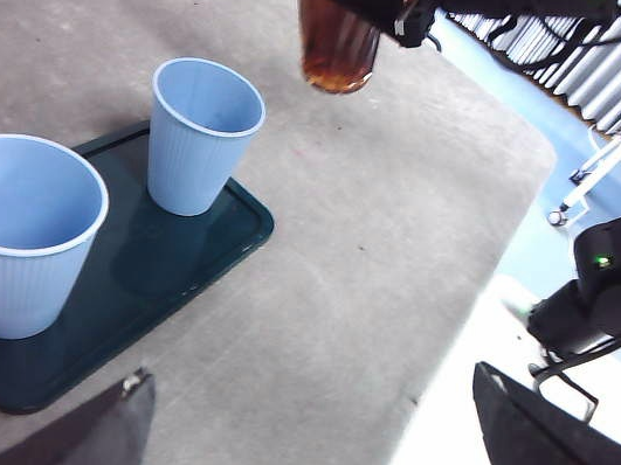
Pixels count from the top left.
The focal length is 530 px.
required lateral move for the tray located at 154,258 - Left.
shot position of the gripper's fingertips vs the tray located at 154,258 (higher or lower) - Lower.
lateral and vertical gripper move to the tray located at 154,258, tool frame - Left by 12.7 centimeters and down by 8.0 centimeters.
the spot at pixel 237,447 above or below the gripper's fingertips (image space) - Below.
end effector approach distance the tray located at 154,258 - 28.6 centimeters.
